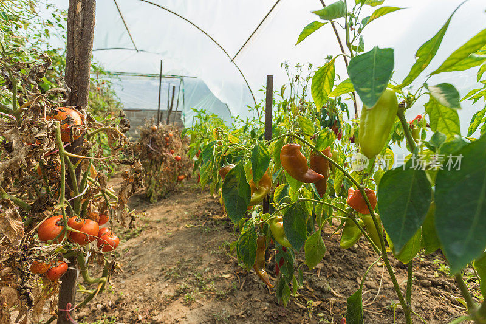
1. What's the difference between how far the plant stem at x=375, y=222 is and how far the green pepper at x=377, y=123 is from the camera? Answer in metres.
0.176
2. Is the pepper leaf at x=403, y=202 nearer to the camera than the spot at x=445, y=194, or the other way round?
spot at x=445, y=194
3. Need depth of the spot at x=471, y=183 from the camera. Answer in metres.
0.301
